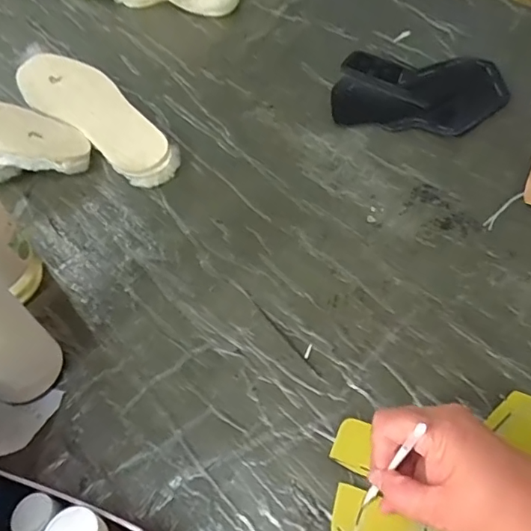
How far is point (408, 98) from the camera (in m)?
0.605
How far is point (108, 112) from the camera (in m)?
0.597
